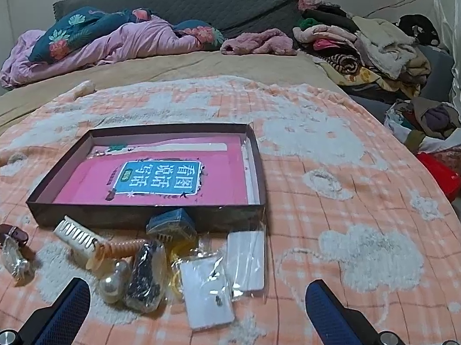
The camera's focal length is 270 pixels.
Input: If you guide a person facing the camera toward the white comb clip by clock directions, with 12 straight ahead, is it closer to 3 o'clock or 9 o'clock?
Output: 3 o'clock
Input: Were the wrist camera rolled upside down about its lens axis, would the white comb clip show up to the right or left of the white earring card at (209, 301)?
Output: right
